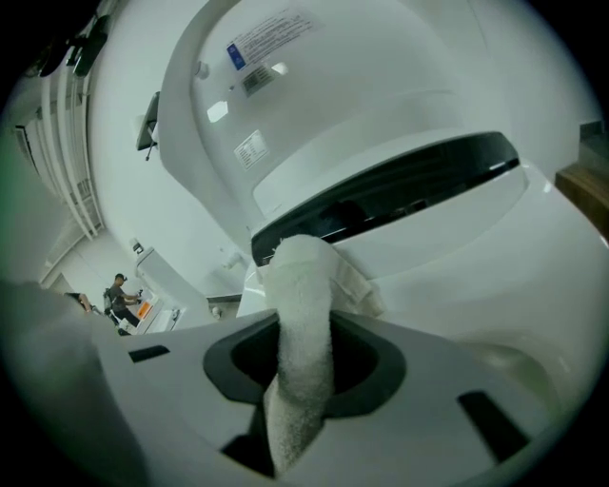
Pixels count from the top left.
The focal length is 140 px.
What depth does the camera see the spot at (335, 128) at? Estimated at 14.4cm.
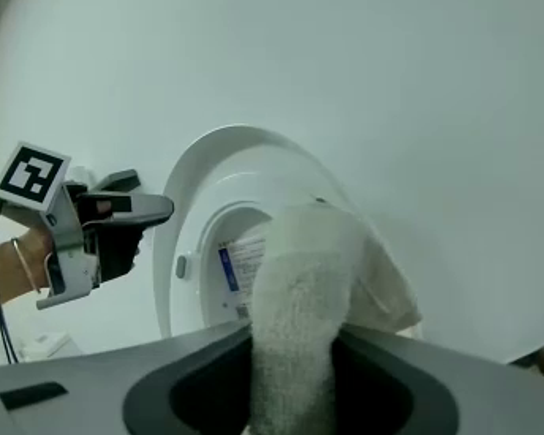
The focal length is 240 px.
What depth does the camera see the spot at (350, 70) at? Estimated at 41.2cm.
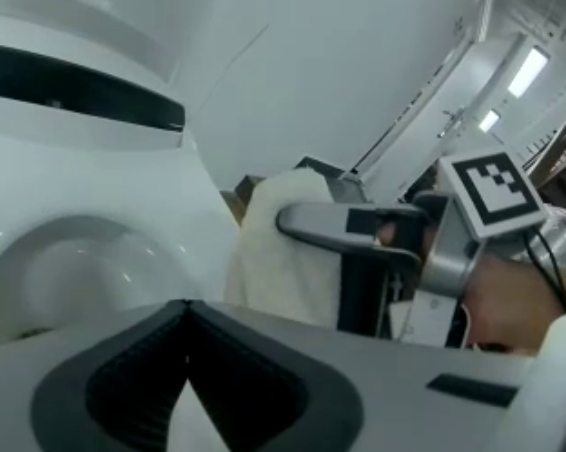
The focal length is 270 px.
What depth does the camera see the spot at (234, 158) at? Estimated at 107.4cm.
